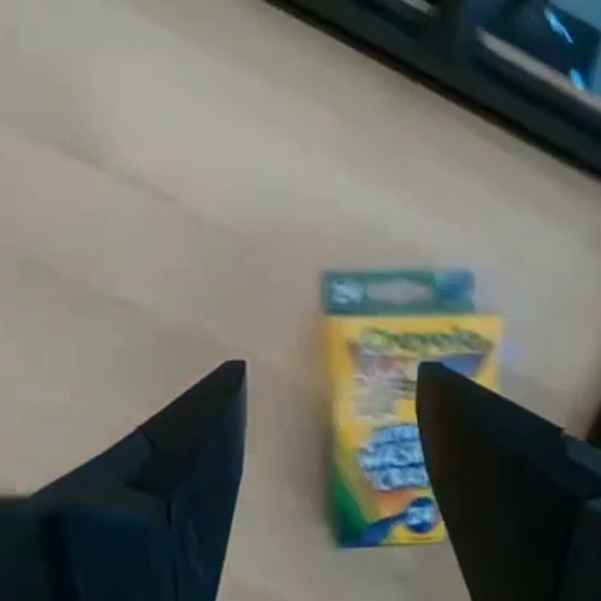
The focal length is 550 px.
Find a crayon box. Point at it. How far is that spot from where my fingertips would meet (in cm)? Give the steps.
Where the fingertips would meet: pixel (335, 396), depth ~ 10.9 cm
Crayon box: pixel (399, 409), depth ~ 22.7 cm
Forward = object depth - fingertip depth = 22.7 - 10.9 = 11.8 cm
Right of the fingertips ~ 3.8 cm
Down from the fingertips ~ 2.6 cm
Straight-line distance = sqrt(forward**2 + right**2 + down**2) = sqrt(11.8**2 + 3.8**2 + 2.6**2) = 12.7 cm
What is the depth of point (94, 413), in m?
0.242
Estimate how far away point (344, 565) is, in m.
0.257
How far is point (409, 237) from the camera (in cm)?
25.4
